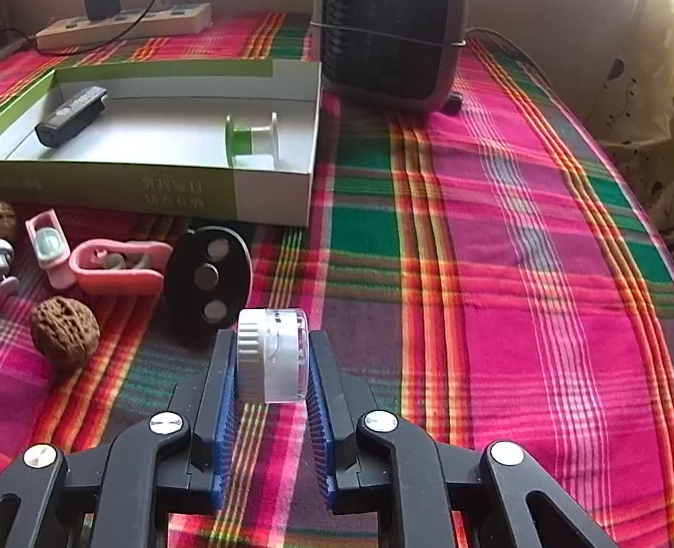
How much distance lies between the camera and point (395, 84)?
0.289m

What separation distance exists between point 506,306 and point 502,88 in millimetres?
305

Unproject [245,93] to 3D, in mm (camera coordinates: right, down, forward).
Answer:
(-69, -143, 301)

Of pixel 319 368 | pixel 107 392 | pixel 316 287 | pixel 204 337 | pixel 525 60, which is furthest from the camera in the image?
pixel 525 60

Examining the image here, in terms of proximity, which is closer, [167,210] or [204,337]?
[204,337]

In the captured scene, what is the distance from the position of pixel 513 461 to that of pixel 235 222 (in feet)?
0.594

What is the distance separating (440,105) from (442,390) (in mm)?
226

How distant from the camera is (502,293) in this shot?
20.3cm

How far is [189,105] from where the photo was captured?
0.964ft

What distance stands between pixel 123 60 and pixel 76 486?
1.490 feet

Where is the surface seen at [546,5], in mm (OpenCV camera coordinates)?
(338, -385, 473)

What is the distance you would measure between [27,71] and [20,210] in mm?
315

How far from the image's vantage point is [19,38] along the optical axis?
465 mm

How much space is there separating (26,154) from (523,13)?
0.651 meters

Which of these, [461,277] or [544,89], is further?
[544,89]

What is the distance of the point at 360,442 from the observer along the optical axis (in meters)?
0.082

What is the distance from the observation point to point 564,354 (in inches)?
7.13

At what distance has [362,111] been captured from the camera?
0.308 m

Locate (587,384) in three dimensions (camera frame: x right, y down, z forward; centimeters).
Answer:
(12.4, 5.5, 17.1)

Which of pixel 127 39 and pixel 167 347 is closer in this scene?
pixel 167 347

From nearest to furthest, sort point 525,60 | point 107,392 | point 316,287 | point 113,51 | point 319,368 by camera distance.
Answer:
point 319,368 < point 107,392 < point 316,287 < point 113,51 < point 525,60

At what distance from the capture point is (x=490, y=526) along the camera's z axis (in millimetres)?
63

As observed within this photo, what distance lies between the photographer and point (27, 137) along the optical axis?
0.834ft
